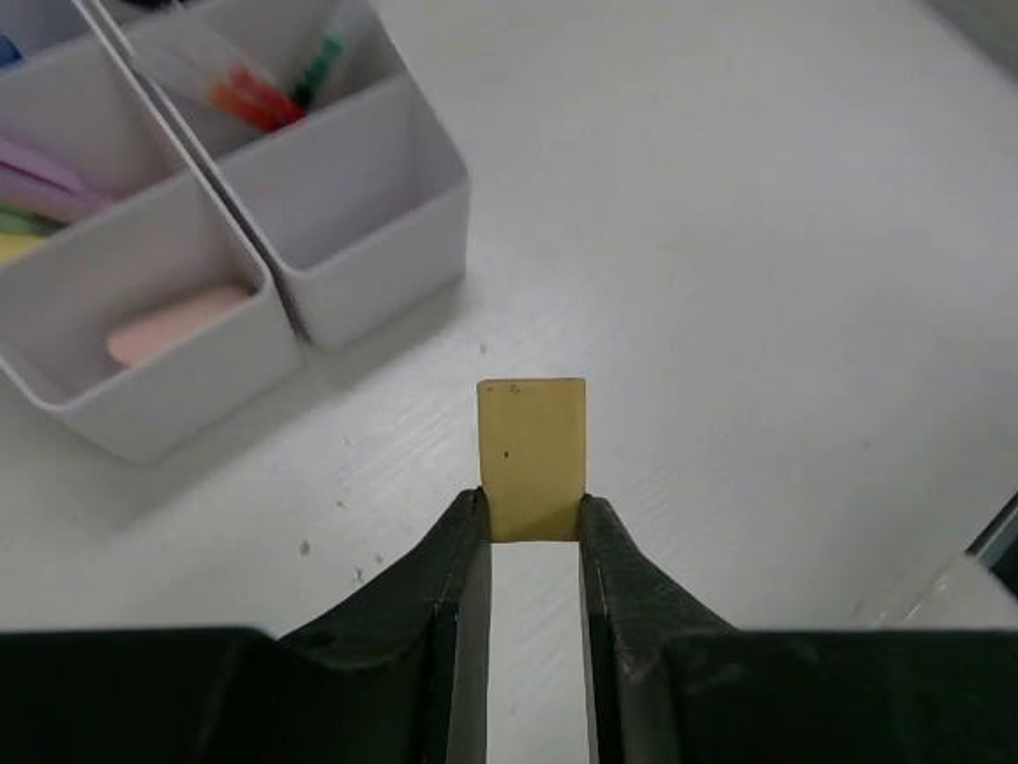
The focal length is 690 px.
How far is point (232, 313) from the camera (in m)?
0.266
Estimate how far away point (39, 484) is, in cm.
29.8
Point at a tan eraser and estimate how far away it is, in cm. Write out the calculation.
Position in the image: (150, 334)
Edge pixels: (113, 355), (234, 286)
Size in the image = √((234 - 113)² + (355 - 286)²) = 139 px
Actual size ≈ 5.8 cm
Depth = focal length × actual size / size in the image = 690 × 5.8 / 139 = 28.8 cm
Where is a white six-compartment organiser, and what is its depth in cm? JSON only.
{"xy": [339, 210], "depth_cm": 32.6}
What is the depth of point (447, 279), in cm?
35.9
